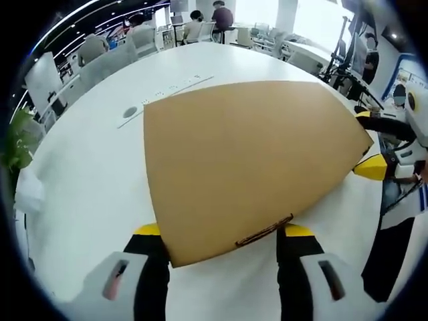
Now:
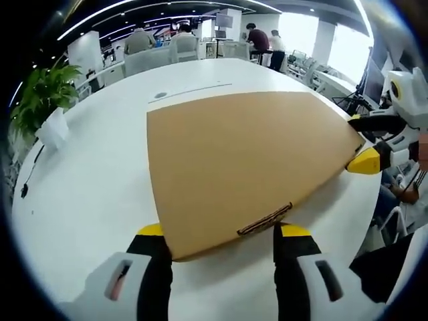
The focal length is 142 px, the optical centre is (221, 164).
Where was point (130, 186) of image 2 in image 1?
hidden
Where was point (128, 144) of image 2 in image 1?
[119, 198]
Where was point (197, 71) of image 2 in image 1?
[166, 64]
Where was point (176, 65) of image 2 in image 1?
[139, 63]
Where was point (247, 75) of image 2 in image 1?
[226, 60]
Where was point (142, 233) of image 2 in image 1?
on the gripper
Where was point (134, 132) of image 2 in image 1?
[119, 176]
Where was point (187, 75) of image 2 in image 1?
[156, 72]
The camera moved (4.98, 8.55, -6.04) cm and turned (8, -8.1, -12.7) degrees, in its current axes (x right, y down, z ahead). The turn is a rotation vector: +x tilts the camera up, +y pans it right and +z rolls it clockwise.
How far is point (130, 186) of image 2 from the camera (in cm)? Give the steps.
Match in image 1: hidden, so can't triangulate
Estimated depth ≈ 19.0 cm
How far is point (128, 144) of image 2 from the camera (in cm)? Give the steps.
Match in image 1: (119, 198)
Lens distortion: too large to triangulate
Estimated depth ≈ 25.0 cm
